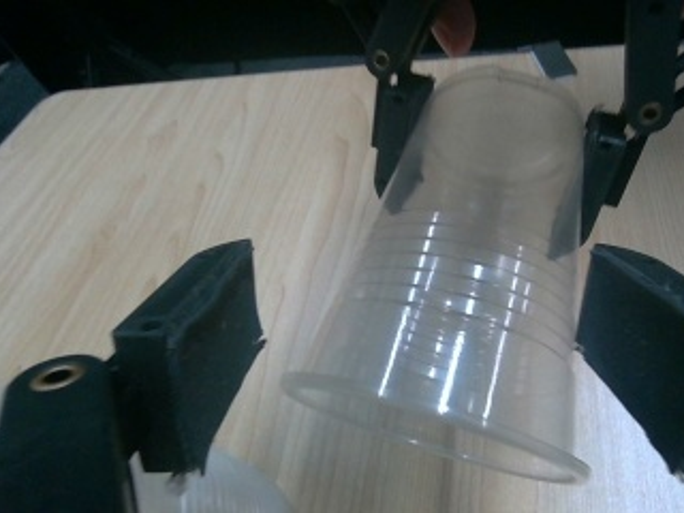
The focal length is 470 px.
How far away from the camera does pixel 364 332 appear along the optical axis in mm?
89

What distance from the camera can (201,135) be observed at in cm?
39.6

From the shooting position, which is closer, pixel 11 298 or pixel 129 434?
pixel 129 434

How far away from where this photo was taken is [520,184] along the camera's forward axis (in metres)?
0.103

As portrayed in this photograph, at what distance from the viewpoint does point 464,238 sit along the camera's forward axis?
9.4cm

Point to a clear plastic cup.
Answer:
(469, 311)

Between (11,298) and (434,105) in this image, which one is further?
(11,298)

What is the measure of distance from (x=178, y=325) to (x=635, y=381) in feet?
0.252

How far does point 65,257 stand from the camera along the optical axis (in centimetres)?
34.7

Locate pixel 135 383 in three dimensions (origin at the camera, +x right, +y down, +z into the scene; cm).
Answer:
(-3.0, 1.8, 6.9)

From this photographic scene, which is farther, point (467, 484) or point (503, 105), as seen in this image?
point (467, 484)

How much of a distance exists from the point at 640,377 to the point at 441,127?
0.236 feet

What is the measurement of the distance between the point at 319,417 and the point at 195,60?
4.451ft

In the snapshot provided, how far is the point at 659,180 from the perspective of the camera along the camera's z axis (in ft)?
0.838

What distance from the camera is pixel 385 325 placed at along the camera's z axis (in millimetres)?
87

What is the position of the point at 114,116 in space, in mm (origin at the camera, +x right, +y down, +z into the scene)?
(-213, -132, 453)

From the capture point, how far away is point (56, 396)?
0.063 metres

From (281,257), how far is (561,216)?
0.685 ft
